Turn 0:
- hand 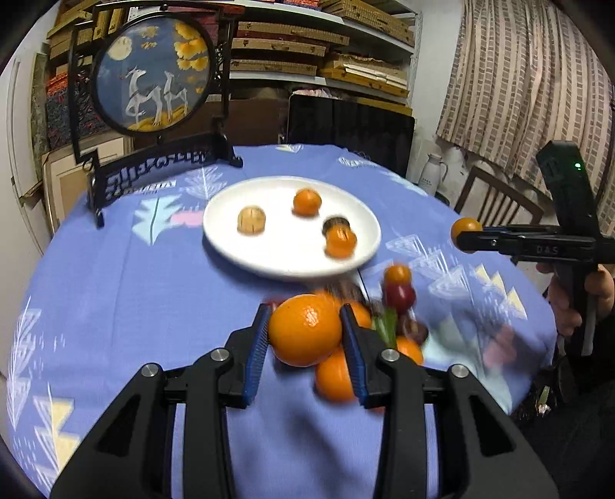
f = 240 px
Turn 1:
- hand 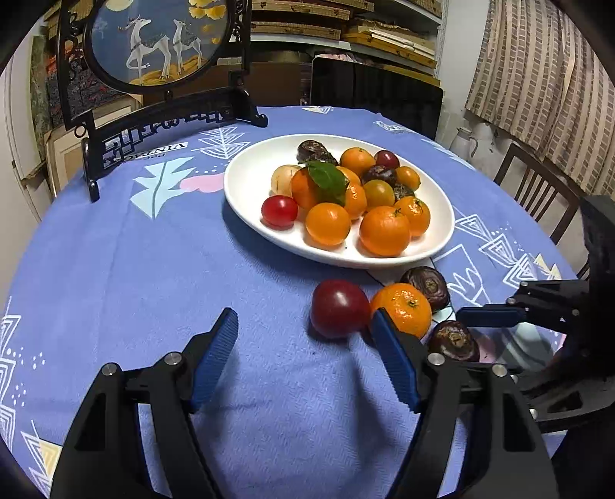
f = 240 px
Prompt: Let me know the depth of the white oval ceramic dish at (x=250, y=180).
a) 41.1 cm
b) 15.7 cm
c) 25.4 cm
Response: c

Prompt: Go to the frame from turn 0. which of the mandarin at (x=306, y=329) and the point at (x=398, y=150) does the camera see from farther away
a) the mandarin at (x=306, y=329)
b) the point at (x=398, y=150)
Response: b

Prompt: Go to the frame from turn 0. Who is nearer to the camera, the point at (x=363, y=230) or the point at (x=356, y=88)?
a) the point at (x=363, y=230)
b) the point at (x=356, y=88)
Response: a

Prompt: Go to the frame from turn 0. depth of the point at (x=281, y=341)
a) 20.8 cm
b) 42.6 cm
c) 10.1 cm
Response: c

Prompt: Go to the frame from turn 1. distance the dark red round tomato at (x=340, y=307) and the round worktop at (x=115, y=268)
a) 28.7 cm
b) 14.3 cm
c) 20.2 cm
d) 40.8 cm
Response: c

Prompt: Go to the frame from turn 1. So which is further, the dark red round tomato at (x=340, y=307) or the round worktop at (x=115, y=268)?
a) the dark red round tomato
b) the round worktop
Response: b

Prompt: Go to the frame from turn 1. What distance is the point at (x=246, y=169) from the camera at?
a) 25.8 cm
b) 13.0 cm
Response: a

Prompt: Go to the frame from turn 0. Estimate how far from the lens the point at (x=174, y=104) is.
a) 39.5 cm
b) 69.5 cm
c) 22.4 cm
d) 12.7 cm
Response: a

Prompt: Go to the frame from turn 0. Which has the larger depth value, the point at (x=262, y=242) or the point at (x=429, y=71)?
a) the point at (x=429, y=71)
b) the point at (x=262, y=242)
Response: a

